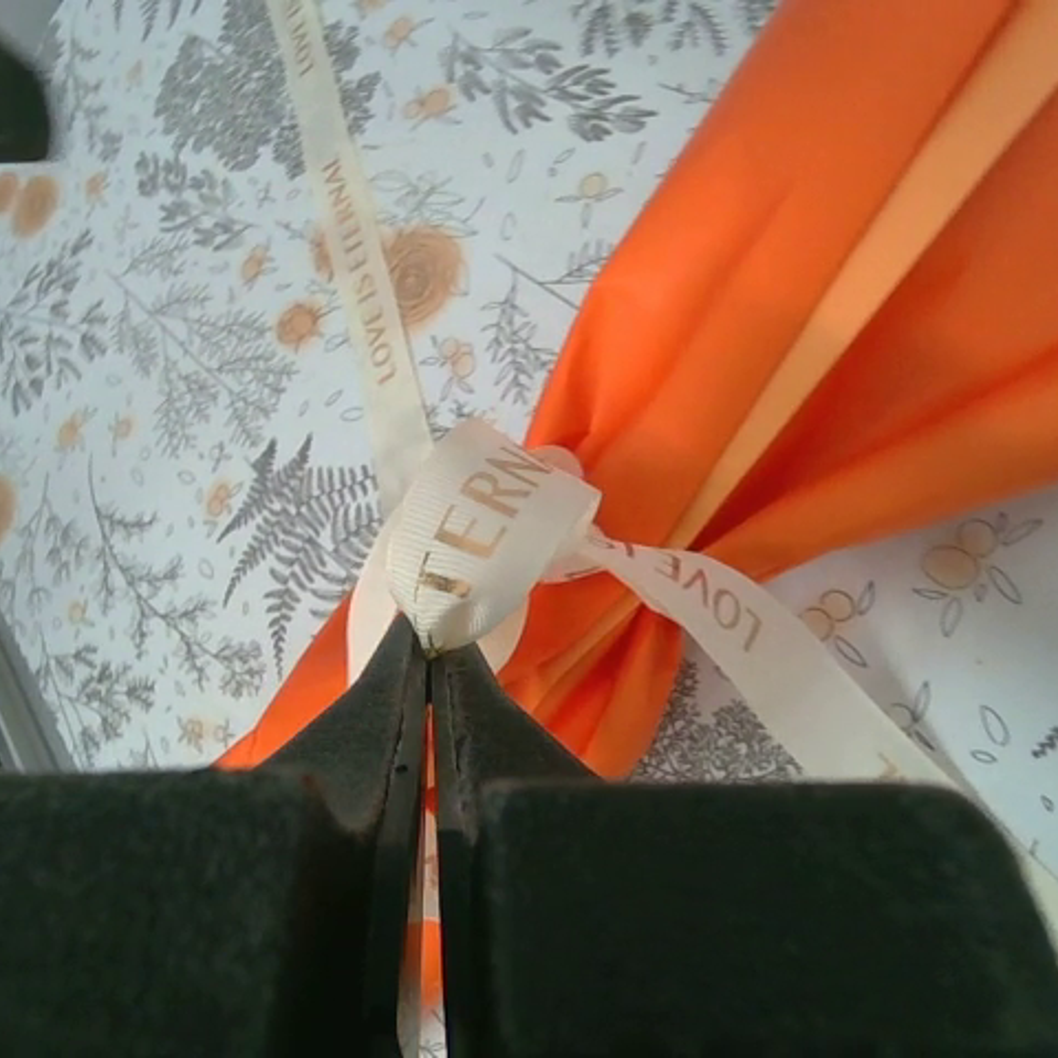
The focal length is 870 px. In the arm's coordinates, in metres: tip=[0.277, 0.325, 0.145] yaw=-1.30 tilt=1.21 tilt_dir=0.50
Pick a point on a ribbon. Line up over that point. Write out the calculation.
Ribbon: at (483, 519)
Going straight down, the gripper lands at: (611, 682)
Error right in the image ≈ 0.020 m (as if seen from straight overhead; perspective puts the point's pixel left of the landing spot)
Error up in the image ≈ 0.014 m
Image right, in the arm's axes = (cos(yaw), sin(yaw)) = (cos(-1.30), sin(-1.30)) = (0.267, -0.964)
Image up, in the arm's axes = (-sin(yaw), cos(yaw)) = (0.964, 0.267)
Move = error right · image right + error up · image up = 0.020 · (0.267, -0.964) + 0.014 · (0.964, 0.267) = (0.019, -0.016) m
New position = tip + move = (0.277, 0.325) + (0.019, -0.016) = (0.296, 0.309) m
Distance to move = √(0.019² + (-0.016)²) = 0.025 m
Lined up already (within 0.02 m)? 0.025 ≥ 0.02, so no
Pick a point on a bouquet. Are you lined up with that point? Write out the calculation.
Bouquet: at (836, 287)
Going straight down, the gripper lands at: (611, 682)
Error right in the image ≈ 0.066 m
Error up in the image ≈ 0.084 m
Image right, in the arm's axes = (cos(yaw), sin(yaw)) = (cos(-1.30), sin(-1.30)) = (0.267, -0.964)
Image up, in the arm's axes = (-sin(yaw), cos(yaw)) = (0.964, 0.267)
Move = error right · image right + error up · image up = 0.066 · (0.267, -0.964) + 0.084 · (0.964, 0.267) = (0.099, -0.041) m
New position = tip + move = (0.277, 0.325) + (0.099, -0.041) = (0.376, 0.284) m
Distance to move = √(0.099² + (-0.041)²) = 0.107 m
Lined up (within 0.02 m)? 0.107 ≥ 0.02, so no
